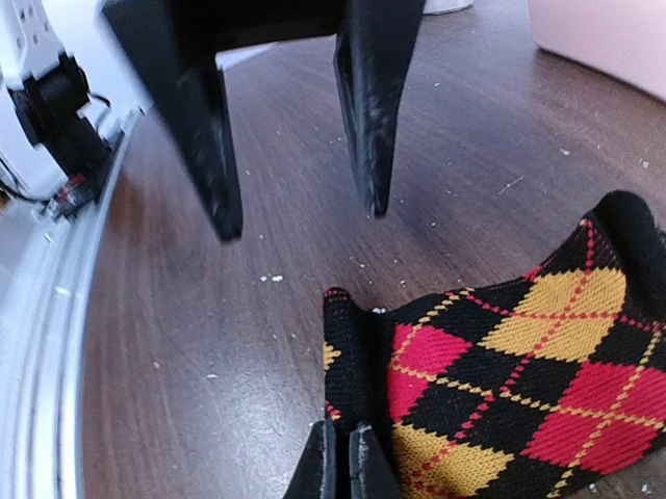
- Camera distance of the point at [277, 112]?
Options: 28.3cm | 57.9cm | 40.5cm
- 28.3cm
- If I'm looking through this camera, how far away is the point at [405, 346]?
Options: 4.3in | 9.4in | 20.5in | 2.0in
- 4.3in
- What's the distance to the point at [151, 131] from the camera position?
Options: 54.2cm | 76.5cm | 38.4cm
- 38.4cm
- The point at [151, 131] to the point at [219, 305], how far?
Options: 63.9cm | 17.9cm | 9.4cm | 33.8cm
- 33.8cm
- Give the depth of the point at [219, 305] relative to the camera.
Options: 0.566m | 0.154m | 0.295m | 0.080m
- 0.154m
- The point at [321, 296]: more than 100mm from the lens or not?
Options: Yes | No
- Yes
